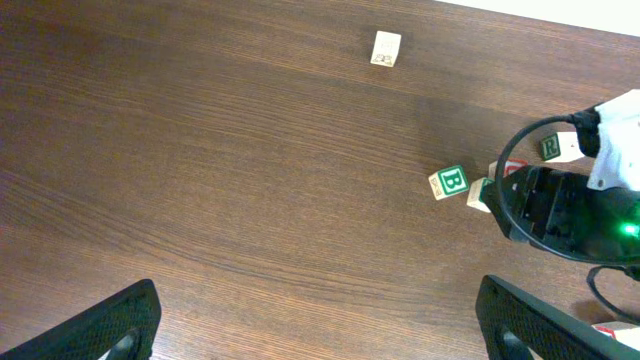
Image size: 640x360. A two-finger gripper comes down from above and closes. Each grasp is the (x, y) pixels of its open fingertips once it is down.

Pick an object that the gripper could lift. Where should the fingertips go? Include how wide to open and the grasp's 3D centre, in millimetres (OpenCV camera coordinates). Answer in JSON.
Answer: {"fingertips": [[364, 50], [403, 58]], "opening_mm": 52, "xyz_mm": [84, -168, 430]}

